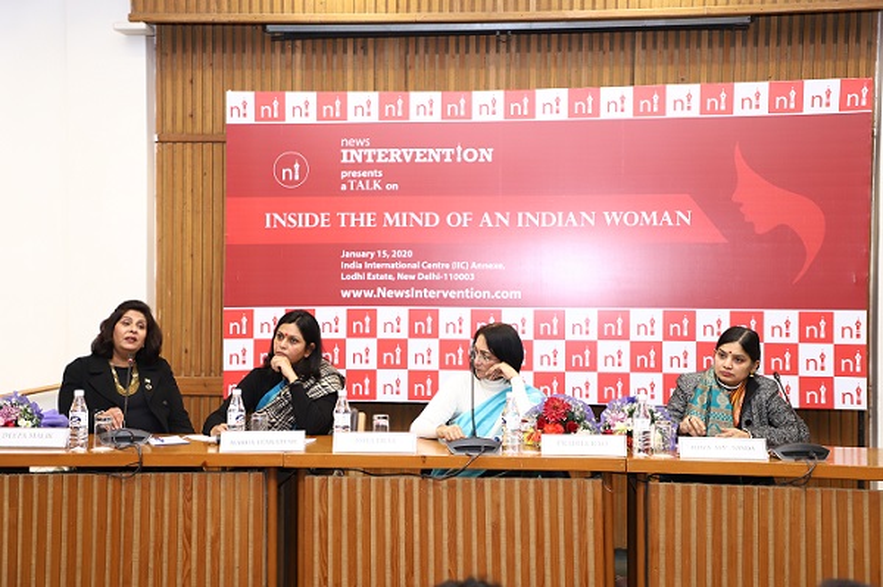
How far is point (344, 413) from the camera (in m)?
3.385
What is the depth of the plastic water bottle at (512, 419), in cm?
306.8
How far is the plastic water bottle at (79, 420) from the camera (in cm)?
310.5
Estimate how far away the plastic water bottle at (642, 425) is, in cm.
297.9
